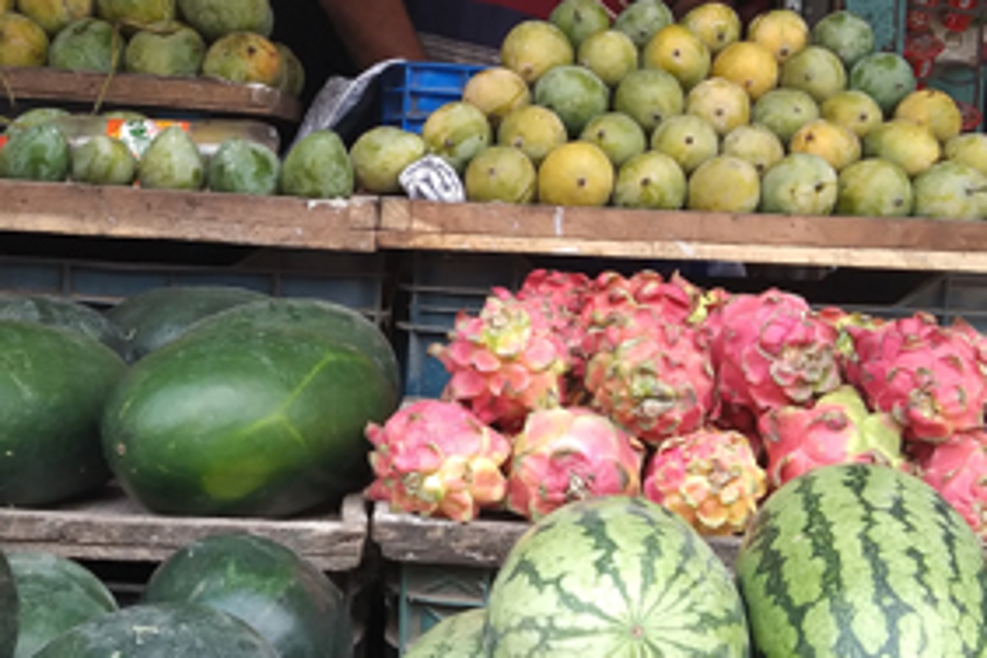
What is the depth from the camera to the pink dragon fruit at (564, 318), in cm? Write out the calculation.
Opposite edges: (573, 272), (573, 379)
Actual span parallel to the image plane ≈ 19.1 cm
Apparent span = 379 - 272 = 107 px
Focal length ≈ 1530 px
Distance from the camera = focal length × actual span / apparent span = 1530 × 19.1 / 107 = 273.1 cm
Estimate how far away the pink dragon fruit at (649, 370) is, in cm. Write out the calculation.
Opposite edges: (583, 379), (714, 380)
Actual span parallel to the image plane ≈ 21.2 cm
Apparent span = √((714 - 583)² + (380 - 379)²) = 131 px
Distance from the camera = focal length × actual span / apparent span = 1530 × 21.2 / 131 = 247.6 cm
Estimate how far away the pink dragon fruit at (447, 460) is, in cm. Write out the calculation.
Opposite edges: (368, 458), (508, 458)
Actual span parallel to the image plane ≈ 21.7 cm
Apparent span = 508 - 368 = 140 px
Distance from the camera = focal length × actual span / apparent span = 1530 × 21.7 / 140 = 237.2 cm
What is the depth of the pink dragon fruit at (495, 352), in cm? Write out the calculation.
Opposite edges: (491, 294), (556, 407)
Actual span parallel to the image plane ≈ 21.4 cm
Apparent span = √((556 - 491)² + (407 - 294)²) = 130 px
Distance from the camera = focal length × actual span / apparent span = 1530 × 21.4 / 130 = 251.9 cm
